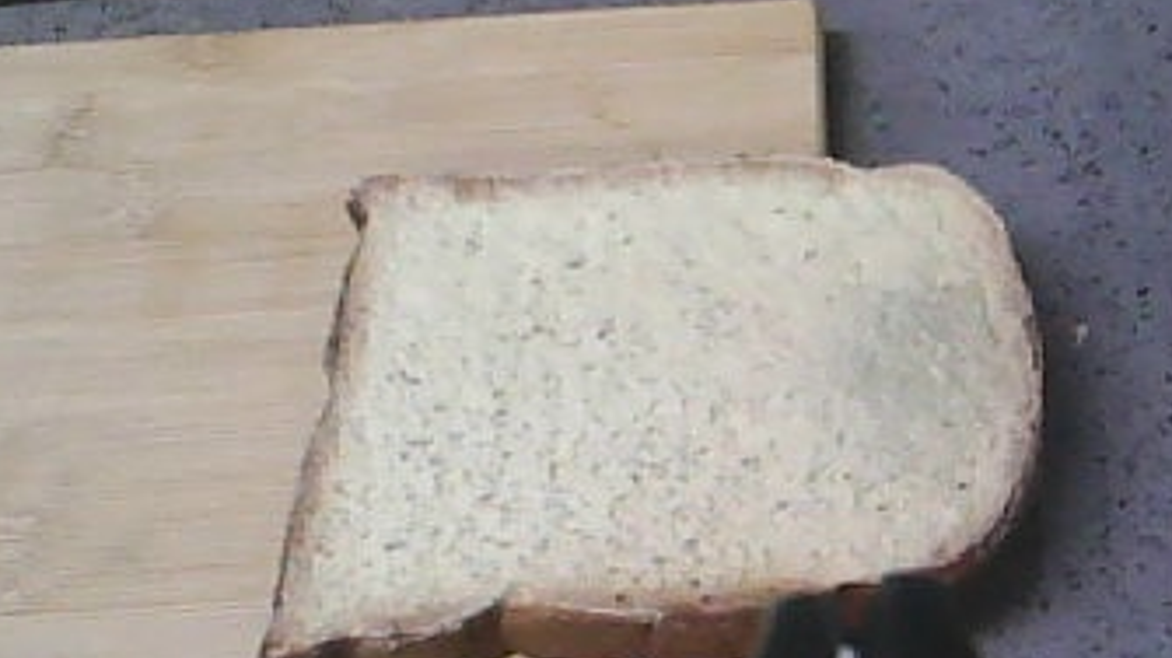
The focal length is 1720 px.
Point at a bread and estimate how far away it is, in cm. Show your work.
Location: (655, 400)
Endpoints: (311, 442), (1038, 403)
Size in the image = √((1038 − 311)² + (442 − 403)²) = 728 px
True size ≈ 13.7 cm
Distance from the camera = focal length × true size ÷ size in the image = 1720 × 13.7 ÷ 728 = 32.4 cm
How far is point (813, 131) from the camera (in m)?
0.388
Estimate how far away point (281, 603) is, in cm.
30.5
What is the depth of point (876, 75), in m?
0.419
